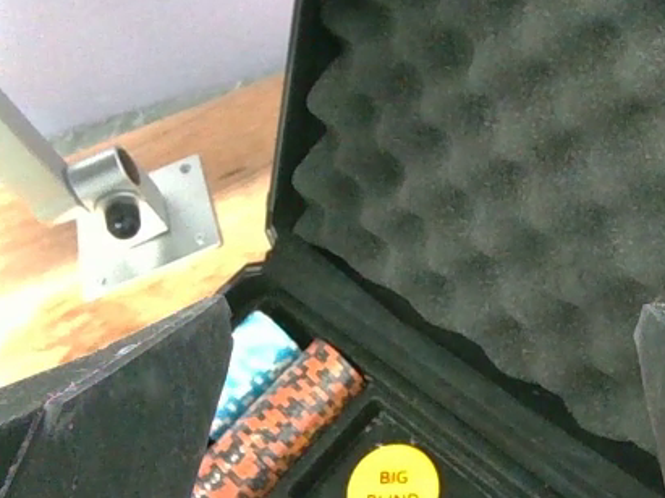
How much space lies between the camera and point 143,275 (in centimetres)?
51.5

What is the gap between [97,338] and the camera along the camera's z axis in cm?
49.8

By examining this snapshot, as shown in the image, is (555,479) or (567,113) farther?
(555,479)

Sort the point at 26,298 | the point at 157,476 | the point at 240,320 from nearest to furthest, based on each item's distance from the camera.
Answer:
the point at 157,476, the point at 240,320, the point at 26,298

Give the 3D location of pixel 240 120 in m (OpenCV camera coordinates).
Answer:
(-0.071, -0.104, 0.585)

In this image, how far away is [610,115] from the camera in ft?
0.899

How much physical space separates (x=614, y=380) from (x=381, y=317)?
0.126 meters

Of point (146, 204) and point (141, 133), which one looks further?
point (141, 133)

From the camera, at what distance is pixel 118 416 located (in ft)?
0.357

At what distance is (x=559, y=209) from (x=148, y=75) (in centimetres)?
44.3

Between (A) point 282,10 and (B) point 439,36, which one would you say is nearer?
(B) point 439,36

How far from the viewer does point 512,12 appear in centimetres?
29.7

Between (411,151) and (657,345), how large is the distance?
24.7cm

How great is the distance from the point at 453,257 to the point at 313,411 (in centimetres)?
11.2

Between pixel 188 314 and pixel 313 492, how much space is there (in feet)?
0.901

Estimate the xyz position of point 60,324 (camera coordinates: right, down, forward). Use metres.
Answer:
(-0.180, 0.050, 0.515)

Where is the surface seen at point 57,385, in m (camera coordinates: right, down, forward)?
(-0.036, 0.018, 0.103)

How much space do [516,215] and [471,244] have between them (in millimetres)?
33

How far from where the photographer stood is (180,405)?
131mm

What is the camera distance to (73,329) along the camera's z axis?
50.9 cm

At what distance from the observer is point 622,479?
0.953 ft

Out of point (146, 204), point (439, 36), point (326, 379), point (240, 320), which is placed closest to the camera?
point (439, 36)

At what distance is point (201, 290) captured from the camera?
19.42 inches
